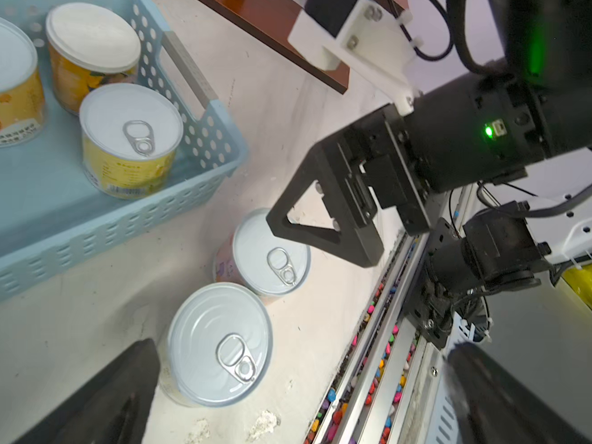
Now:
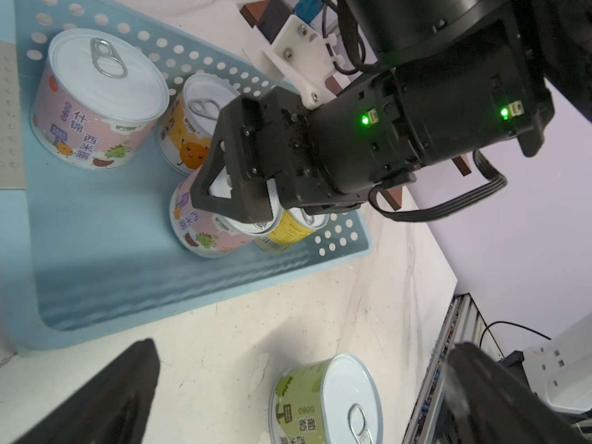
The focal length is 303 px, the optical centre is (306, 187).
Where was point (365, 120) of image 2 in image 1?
moved
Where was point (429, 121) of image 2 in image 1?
moved
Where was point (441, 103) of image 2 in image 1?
moved
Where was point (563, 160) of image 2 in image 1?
out of view
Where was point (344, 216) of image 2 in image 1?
[211, 129]
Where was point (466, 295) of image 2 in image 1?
hidden
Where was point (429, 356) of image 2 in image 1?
[393, 238]
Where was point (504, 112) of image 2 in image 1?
moved
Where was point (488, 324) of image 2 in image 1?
hidden
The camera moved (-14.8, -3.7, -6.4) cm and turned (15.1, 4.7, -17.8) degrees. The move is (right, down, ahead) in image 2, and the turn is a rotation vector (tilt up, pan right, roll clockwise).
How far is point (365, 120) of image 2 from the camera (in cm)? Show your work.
Match in image 1: it moved, so can't triangulate
Estimated depth ≈ 15.8 cm
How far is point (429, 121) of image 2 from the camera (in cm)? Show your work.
Match in image 1: it moved, so can't triangulate
Estimated depth ≈ 14.3 cm
